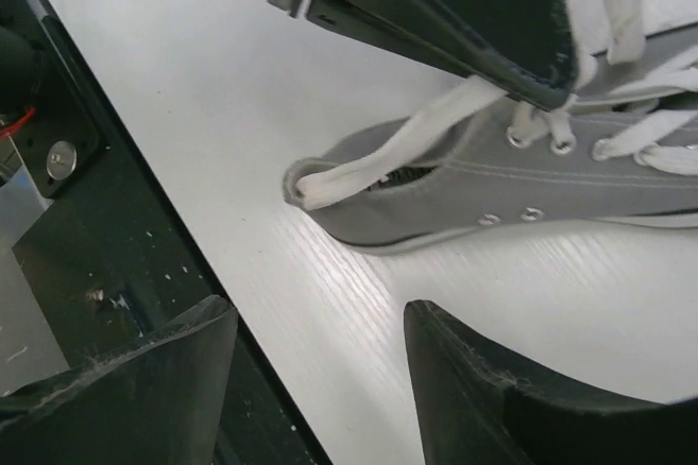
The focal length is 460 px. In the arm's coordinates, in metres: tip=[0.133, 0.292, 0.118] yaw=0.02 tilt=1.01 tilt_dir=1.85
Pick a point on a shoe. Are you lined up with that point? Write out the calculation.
Shoe: at (449, 172)
Spot straight below the gripper: (395, 302)
Offset right in the picture ≈ 0.036 m
Offset up in the picture ≈ 0.058 m
Picture right, in the arm's axes = (cos(yaw), sin(yaw)) = (cos(0.02), sin(0.02)) = (1.000, 0.020)
Picture up, in the arm's axes = (-sin(yaw), cos(yaw)) = (-0.020, 1.000)
Move = offset right × picture right + offset up × picture up = 0.036 × (1.000, 0.020) + 0.058 × (-0.020, 1.000) = (0.035, 0.059) m
New position = tip + move = (0.133, 0.292) + (0.035, 0.059) = (0.168, 0.351) m
Distance to move = √(0.035² + 0.059²) = 0.069 m
Lined up (within 0.02 m)? 0.069 ≥ 0.02, so no
